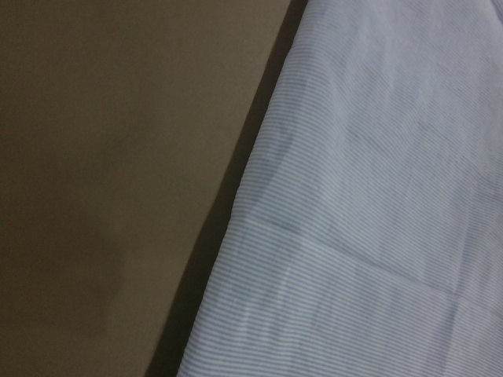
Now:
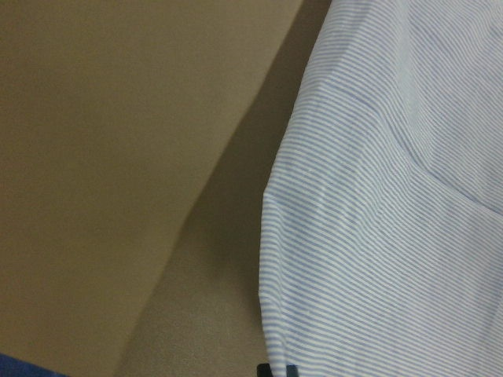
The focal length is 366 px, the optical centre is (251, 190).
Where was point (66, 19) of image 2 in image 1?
out of view
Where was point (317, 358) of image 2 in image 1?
out of view
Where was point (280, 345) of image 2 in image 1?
out of view
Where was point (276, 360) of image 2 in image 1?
out of view
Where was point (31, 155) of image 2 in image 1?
out of view
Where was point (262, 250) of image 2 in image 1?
out of view
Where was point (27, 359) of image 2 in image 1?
out of view
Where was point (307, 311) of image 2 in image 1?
out of view
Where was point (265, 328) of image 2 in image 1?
out of view
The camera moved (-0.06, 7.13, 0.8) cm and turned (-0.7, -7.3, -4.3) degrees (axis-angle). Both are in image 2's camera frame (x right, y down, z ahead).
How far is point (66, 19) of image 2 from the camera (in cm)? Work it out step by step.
Same point in image 1: out of view, so can't triangulate
Depth by eye: about 17.3 cm
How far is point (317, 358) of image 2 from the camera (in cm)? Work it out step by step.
Same point in image 1: out of view, so can't triangulate
Depth by eye: about 19.8 cm
